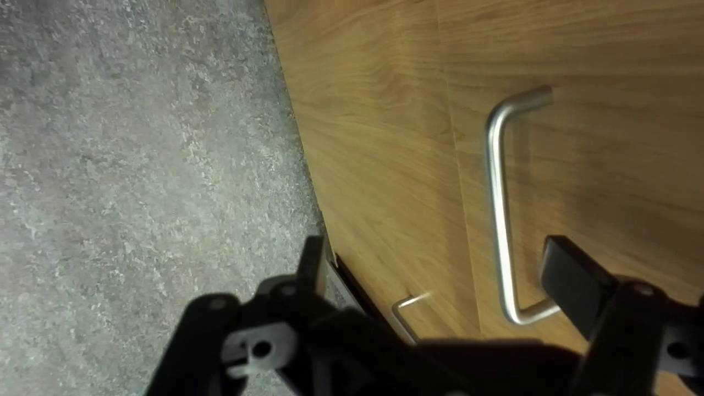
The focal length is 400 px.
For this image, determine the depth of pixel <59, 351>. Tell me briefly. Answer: From the lens, pixel <59, 351> is about 83.0 cm away.
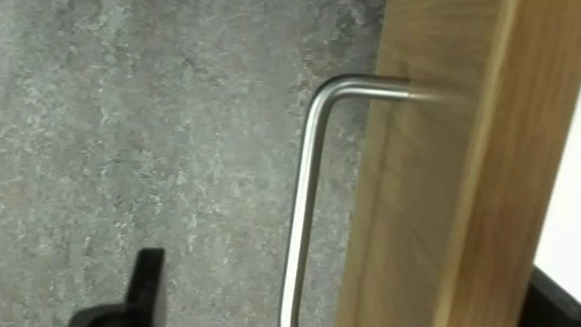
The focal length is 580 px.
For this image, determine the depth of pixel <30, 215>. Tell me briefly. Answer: From the lens, pixel <30, 215> is about 97.8 cm away.
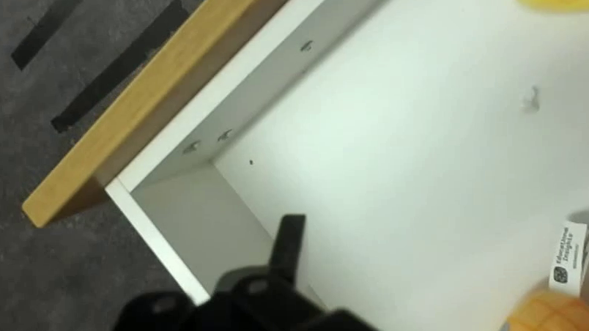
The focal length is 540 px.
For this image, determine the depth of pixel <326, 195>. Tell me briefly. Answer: From the lens, pixel <326, 195> is about 38.4 cm away.
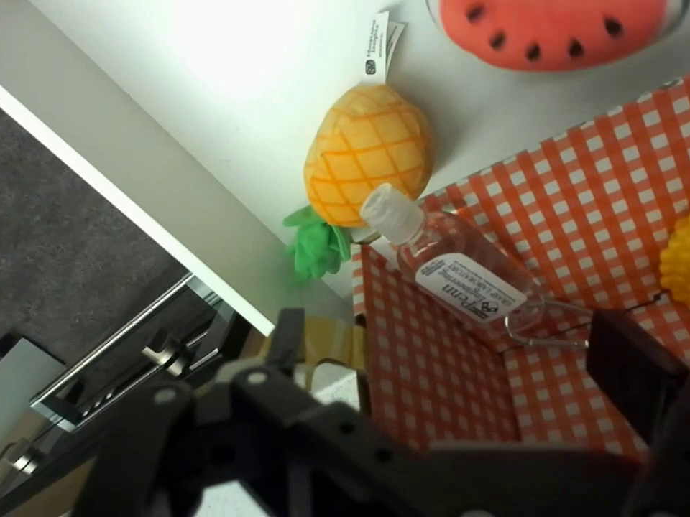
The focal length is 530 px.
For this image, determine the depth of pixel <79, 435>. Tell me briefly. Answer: From the lens, pixel <79, 435> is about 70.2 cm away.
